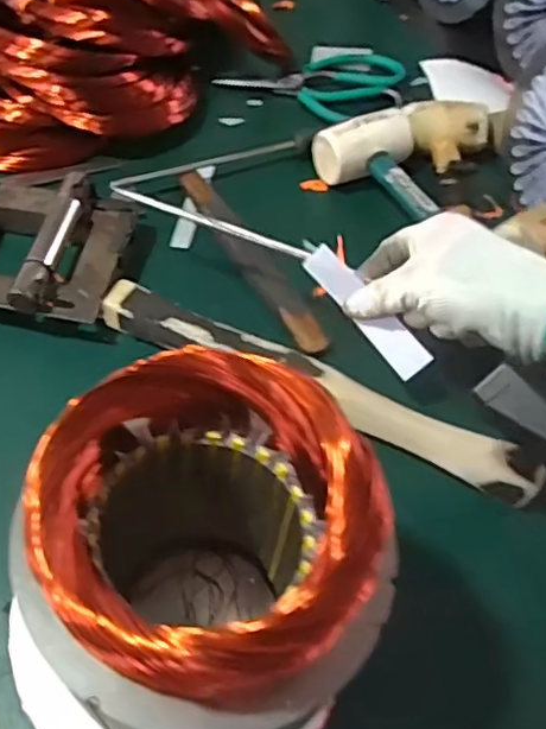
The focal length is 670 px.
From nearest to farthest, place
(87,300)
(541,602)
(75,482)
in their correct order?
(75,482) → (541,602) → (87,300)

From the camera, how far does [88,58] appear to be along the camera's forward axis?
2.130 feet

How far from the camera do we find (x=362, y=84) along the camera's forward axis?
730 millimetres

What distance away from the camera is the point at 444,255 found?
1.432 feet

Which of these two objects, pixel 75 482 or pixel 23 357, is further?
pixel 23 357

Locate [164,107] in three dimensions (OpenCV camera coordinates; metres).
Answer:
(-0.111, -0.248, 0.676)

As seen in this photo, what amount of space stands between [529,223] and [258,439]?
0.35 metres

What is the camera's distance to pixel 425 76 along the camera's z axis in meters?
0.72

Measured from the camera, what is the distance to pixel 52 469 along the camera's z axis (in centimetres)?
24.5

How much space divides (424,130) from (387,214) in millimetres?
96

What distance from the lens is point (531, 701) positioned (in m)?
0.40

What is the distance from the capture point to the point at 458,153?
25.84 inches

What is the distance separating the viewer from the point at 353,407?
47.2cm

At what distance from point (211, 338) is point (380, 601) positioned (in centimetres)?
27.1

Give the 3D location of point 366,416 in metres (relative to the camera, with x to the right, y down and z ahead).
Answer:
(0.060, 0.038, 0.472)

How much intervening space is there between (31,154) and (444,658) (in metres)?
0.57

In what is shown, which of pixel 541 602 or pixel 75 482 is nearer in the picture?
pixel 75 482

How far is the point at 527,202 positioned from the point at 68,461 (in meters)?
0.50

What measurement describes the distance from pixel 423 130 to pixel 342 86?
11.4 centimetres

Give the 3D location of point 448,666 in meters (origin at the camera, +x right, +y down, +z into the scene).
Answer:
(0.102, 0.182, 0.406)

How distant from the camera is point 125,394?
0.889 feet

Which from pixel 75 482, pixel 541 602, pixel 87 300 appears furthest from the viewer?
pixel 87 300
